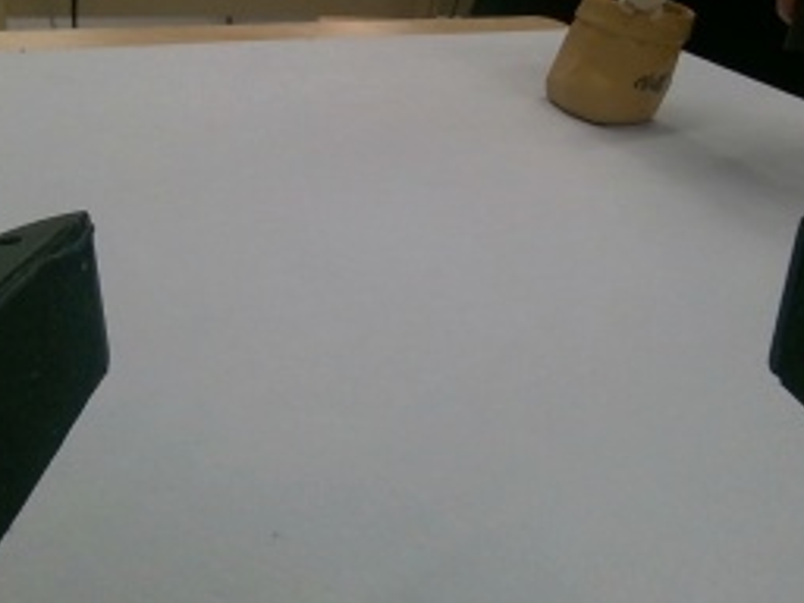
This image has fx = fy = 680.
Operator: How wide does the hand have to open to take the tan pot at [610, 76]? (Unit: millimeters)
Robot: I'd put it at 75 mm.
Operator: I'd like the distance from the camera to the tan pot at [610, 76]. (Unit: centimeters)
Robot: Roughly 44.1 cm.
